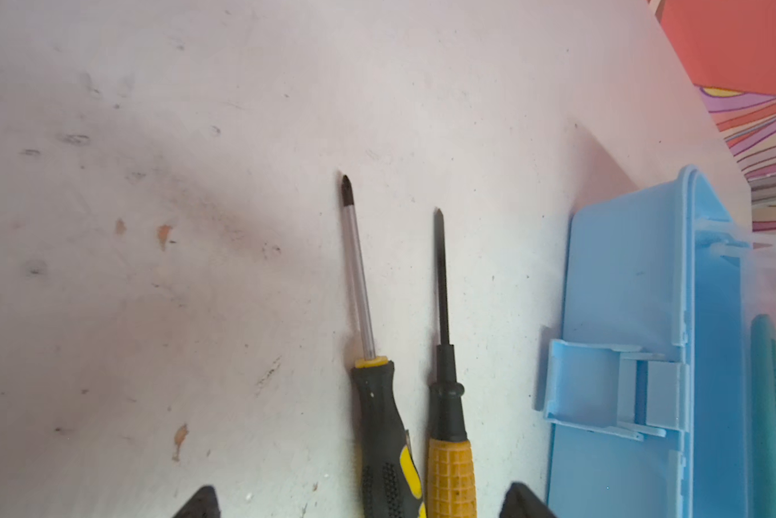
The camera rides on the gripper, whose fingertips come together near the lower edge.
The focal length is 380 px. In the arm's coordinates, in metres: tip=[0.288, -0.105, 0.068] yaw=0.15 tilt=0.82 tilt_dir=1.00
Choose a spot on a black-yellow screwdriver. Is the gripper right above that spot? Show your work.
Black-yellow screwdriver: at (384, 460)
Spot straight below the gripper: (262, 454)
Gap right in the picture ~ 0.043 m
Gap up in the picture ~ -0.005 m
Picture right, in the arm's axes = (cos(yaw), sin(yaw)) = (cos(0.15), sin(0.15)) = (0.989, 0.149)
Picture up, in the arm's axes = (-sin(yaw), cos(yaw)) = (-0.149, 0.989)
Move = gap right * picture right + gap up * picture up = 0.043 * (0.989, 0.149) + (-0.005) * (-0.149, 0.989) = (0.043, 0.001) m
Goal = tip + move = (0.288, -0.105) + (0.043, 0.001) = (0.331, -0.104) m
Length of the move = sqrt(0.043**2 + 0.001**2) = 0.043 m
Lined up (within 0.02 m)? 0.043 >= 0.02, so no
